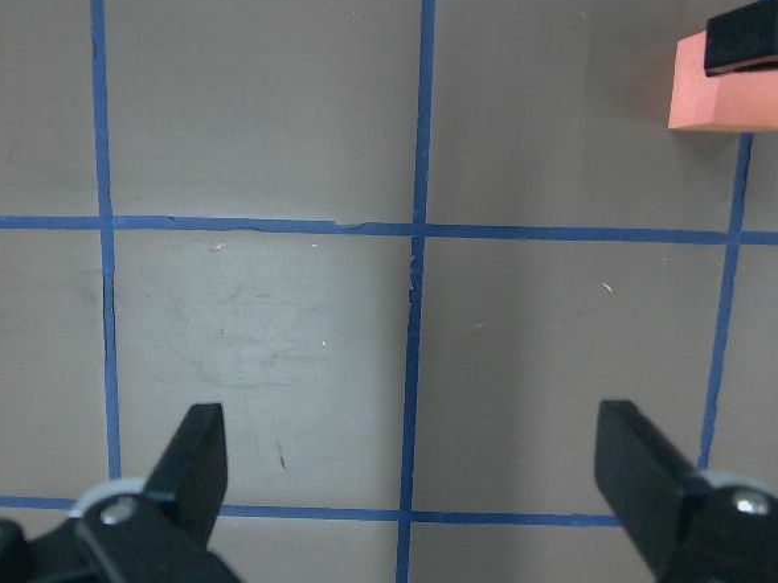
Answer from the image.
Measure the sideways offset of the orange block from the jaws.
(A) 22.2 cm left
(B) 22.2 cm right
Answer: (B)
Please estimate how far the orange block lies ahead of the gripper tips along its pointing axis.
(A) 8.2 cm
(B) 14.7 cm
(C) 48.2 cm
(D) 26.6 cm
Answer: (D)
